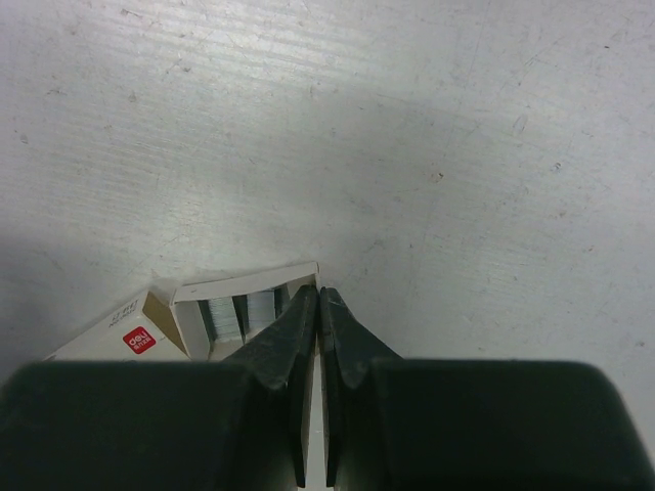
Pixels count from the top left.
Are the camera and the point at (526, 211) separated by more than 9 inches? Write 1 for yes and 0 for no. 0
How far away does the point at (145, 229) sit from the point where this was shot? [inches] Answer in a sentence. The camera sees the point at (145, 229) at a depth of 5.7 inches.
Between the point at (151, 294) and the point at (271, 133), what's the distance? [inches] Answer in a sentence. The straight-line distance between the point at (151, 294) and the point at (271, 133) is 2.9 inches.
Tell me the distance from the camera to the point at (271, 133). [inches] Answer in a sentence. In camera coordinates, the point at (271, 133) has a depth of 5.3 inches.
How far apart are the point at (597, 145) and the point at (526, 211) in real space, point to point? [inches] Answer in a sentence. The vector from the point at (597, 145) to the point at (526, 211) has a length of 1.3 inches.
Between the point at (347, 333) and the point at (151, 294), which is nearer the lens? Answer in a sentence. Depth-wise, of the point at (151, 294) and the point at (347, 333), the nearer is the point at (347, 333).
